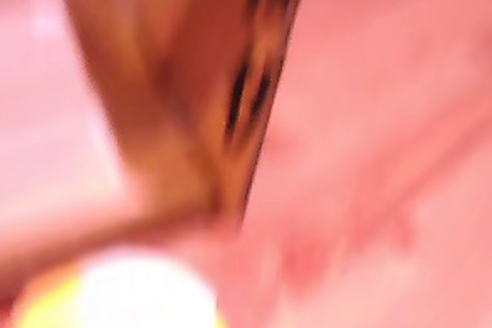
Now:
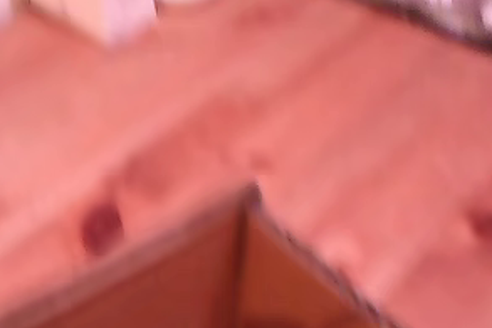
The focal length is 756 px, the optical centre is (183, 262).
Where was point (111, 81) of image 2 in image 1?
out of view
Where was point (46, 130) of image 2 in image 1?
out of view
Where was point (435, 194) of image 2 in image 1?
out of view
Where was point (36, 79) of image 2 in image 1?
out of view
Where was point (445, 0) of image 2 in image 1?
out of view
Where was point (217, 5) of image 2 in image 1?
out of view
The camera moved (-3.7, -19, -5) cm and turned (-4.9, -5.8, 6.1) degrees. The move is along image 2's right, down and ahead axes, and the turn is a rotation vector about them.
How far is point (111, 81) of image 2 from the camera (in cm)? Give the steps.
In image 1: out of view, so can't triangulate
Estimated depth ≈ 52.6 cm
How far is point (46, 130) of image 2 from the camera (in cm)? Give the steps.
In image 1: out of view, so can't triangulate
Estimated depth ≈ 49.6 cm
